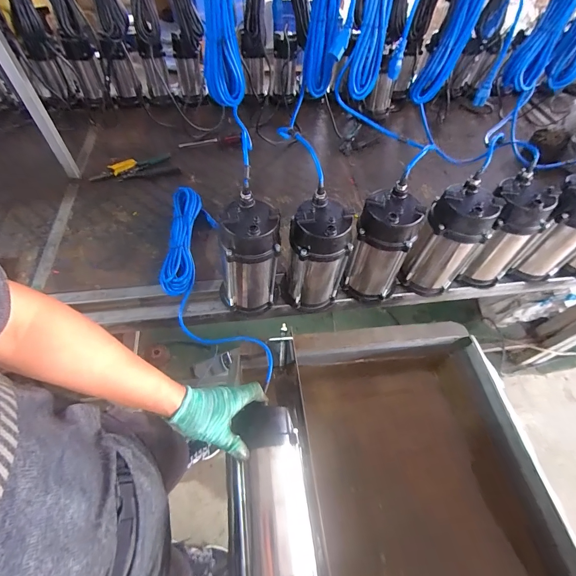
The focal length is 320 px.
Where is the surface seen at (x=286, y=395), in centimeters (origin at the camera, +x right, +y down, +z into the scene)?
(-0.6, 21.1, 62.2)

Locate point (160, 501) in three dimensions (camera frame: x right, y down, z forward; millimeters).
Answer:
(-183, 304, 444)

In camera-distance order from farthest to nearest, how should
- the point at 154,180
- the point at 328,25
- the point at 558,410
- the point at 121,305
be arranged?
1. the point at 558,410
2. the point at 154,180
3. the point at 121,305
4. the point at 328,25

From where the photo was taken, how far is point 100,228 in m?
0.882

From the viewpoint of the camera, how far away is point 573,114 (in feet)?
3.743

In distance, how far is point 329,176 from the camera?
1.168m

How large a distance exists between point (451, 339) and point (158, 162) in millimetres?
1058

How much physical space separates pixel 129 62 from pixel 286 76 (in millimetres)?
553

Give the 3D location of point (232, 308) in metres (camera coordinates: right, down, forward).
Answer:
(-0.134, 0.049, 0.745)

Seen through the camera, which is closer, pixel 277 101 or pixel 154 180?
pixel 154 180

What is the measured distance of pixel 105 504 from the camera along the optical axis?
31.9 centimetres

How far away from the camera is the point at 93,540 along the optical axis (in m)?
0.286

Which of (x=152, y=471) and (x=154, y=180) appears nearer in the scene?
(x=152, y=471)

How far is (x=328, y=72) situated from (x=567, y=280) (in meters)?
0.812

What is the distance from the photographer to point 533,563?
59.5cm

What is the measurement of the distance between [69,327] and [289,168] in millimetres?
876

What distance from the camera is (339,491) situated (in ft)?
2.424

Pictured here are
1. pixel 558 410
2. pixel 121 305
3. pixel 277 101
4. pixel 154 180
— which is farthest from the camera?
pixel 558 410

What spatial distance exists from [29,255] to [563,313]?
72.83 inches

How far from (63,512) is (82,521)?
0.093 ft

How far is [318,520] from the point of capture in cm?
54.4

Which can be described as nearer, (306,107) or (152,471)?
(152,471)

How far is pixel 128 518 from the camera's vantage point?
14.51 inches
